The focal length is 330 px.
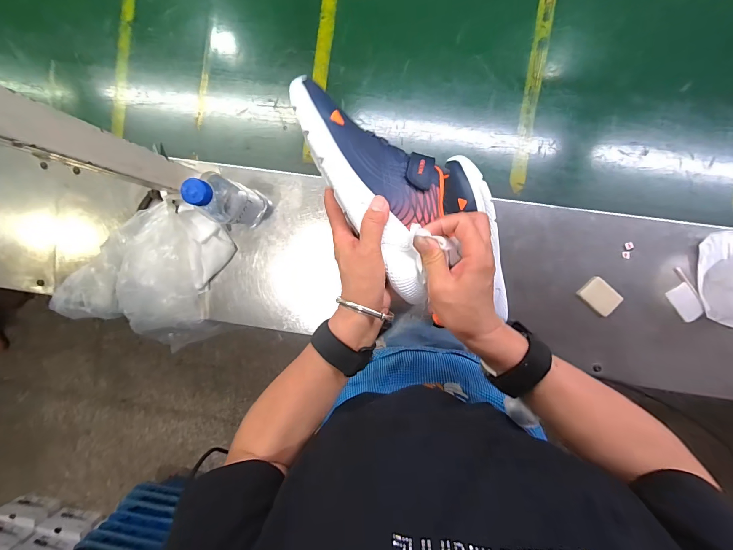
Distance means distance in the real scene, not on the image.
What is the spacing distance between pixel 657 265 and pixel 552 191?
194mm

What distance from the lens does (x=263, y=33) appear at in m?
0.543

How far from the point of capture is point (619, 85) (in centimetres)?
52.7

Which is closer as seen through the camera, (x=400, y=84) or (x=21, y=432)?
(x=400, y=84)

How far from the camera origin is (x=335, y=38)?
0.547m

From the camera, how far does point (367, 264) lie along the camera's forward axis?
0.939ft

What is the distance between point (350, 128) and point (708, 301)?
58.8 centimetres

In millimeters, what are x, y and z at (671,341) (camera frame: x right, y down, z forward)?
(475, 103, 511)

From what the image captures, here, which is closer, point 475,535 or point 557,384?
point 475,535

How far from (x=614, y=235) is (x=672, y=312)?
149 mm

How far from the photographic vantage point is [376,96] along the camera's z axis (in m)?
0.543

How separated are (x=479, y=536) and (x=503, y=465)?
57 millimetres

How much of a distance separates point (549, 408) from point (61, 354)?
170.2 centimetres

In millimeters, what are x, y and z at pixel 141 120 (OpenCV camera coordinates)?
(-385, -264, 561)

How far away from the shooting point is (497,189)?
545 millimetres

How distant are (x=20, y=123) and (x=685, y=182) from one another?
0.828 metres

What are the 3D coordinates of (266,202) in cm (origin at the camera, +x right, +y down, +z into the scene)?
(-16.6, -12.1, 54.7)

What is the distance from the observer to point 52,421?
1.325 metres

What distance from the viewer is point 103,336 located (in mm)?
1275

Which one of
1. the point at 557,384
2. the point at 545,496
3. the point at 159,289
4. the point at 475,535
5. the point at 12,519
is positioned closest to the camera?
the point at 475,535

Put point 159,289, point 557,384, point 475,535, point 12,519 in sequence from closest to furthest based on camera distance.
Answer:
1. point 475,535
2. point 557,384
3. point 159,289
4. point 12,519

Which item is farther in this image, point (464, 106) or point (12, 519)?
point (12, 519)

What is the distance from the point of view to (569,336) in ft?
1.742
